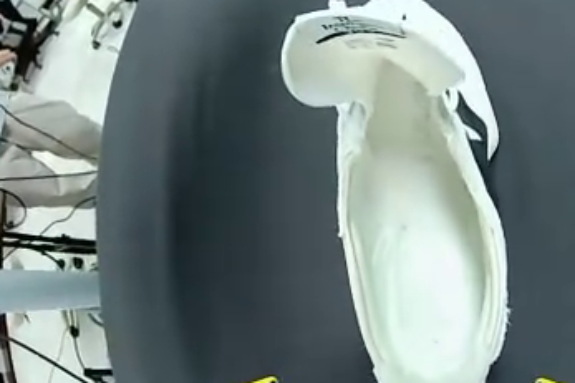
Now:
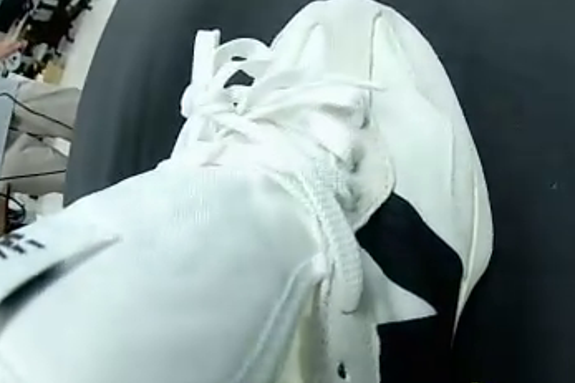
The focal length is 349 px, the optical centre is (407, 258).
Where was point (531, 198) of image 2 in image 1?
[515, 109]
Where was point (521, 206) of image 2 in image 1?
[510, 113]
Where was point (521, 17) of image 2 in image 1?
[497, 10]
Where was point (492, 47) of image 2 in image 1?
[481, 28]
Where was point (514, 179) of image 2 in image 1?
[504, 99]
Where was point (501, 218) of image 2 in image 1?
[499, 120]
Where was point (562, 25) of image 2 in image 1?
[523, 14]
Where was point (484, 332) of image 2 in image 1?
[500, 188]
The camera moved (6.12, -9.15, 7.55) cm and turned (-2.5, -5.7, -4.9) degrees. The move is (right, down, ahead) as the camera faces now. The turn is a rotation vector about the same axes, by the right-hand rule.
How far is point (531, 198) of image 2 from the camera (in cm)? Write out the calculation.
Same point in image 1: (515, 109)
Lens distortion: too large to triangulate
Estimated depth ≈ 15.9 cm
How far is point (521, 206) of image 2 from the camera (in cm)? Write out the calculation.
Same point in image 1: (510, 113)
Lens distortion: too large to triangulate
Estimated depth ≈ 16.0 cm
